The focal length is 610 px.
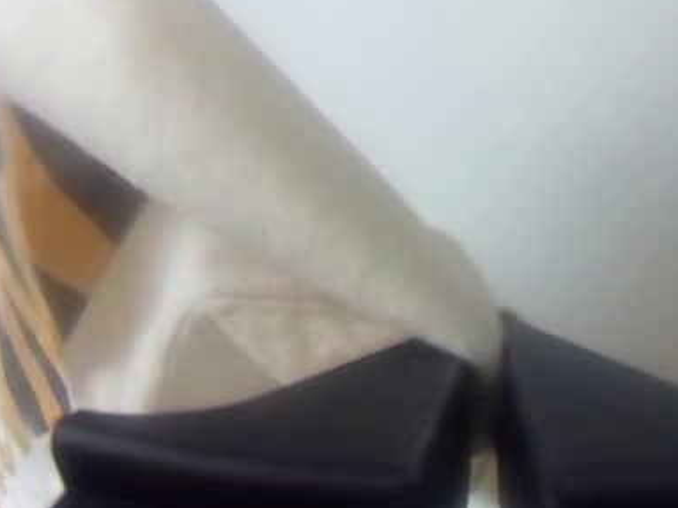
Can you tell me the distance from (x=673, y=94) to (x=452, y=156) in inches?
12.45

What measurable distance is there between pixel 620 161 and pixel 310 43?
1.891ft

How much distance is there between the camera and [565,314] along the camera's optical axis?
72.6 centimetres

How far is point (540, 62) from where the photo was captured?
71.8cm

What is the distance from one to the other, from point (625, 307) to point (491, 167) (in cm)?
25.6

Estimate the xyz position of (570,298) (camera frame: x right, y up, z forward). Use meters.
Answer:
(0.285, -0.059, 0.718)

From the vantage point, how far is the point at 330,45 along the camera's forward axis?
972 mm

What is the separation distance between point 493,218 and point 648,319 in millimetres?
246

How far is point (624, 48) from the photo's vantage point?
638 millimetres

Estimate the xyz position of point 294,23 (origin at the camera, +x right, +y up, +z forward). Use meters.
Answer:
(-0.091, 0.401, 1.029)

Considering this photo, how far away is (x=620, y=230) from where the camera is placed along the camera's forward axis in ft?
2.18

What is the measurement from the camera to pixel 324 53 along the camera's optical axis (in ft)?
3.22

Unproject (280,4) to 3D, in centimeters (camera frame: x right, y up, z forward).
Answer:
(-12.3, 45.0, 105.6)

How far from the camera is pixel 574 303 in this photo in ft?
2.35

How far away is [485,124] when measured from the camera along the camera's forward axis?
781 mm

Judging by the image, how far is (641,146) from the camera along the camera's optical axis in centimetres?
63.7

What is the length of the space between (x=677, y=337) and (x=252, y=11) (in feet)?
3.09
